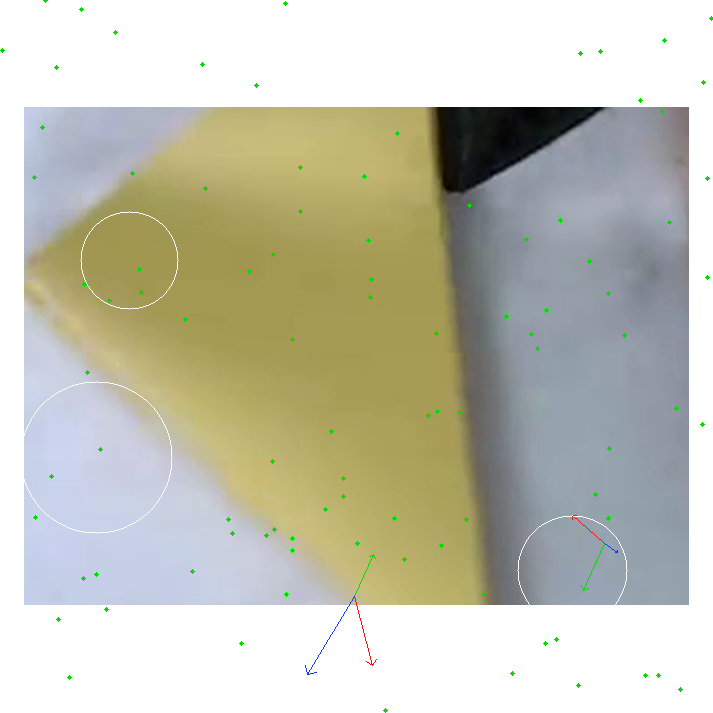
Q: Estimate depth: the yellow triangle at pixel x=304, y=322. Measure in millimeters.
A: 118
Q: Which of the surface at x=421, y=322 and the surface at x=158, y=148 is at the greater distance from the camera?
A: surface at x=158, y=148
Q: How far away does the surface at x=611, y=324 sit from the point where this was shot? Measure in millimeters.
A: 128
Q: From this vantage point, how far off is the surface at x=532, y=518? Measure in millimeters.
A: 114
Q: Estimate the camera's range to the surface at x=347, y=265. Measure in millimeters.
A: 121
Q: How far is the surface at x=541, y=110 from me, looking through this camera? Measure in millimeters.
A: 112
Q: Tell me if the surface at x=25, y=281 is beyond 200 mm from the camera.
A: no
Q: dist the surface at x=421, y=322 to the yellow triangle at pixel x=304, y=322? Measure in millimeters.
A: 13
